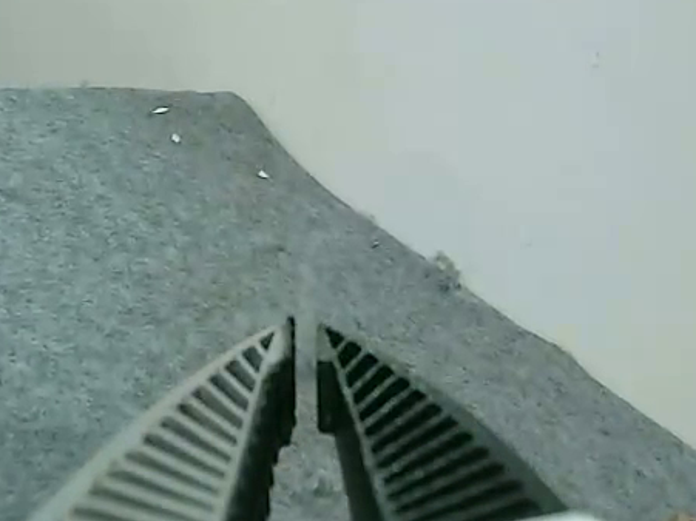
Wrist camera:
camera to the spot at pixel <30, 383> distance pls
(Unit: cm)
Relative to the camera, the spot at pixel <30, 383> sits at a depth of 25.0 centimetres.
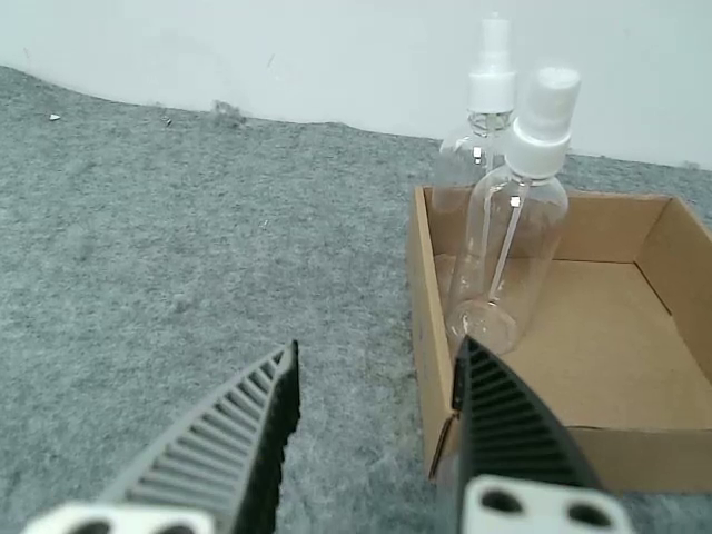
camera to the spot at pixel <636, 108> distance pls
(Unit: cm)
Relative to the camera, the spot at pixel <636, 108> sits at a depth of 41.9 centimetres.
